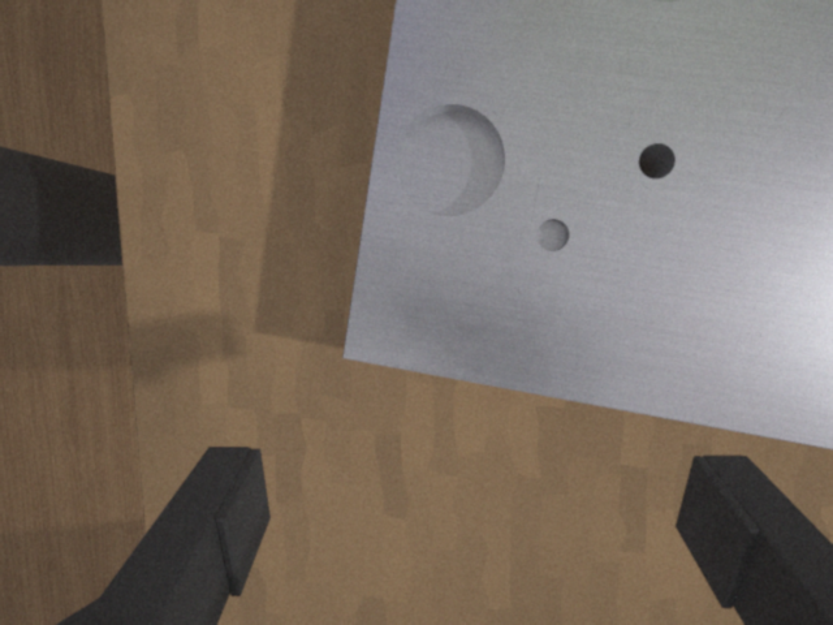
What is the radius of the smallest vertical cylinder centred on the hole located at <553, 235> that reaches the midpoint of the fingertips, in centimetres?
6.7 cm
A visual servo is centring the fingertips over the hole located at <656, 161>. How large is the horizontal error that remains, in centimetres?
11.0 cm
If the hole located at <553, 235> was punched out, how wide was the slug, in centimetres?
1.2 cm
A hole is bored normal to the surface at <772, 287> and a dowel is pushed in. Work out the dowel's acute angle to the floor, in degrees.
90 degrees
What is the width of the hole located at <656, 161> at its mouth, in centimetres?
1.3 cm
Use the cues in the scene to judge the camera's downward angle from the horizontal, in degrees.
82 degrees
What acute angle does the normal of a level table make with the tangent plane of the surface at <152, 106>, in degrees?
90 degrees
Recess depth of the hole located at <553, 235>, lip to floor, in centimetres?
0.8 cm
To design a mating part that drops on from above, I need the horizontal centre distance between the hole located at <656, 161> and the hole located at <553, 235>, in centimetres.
4.6 cm
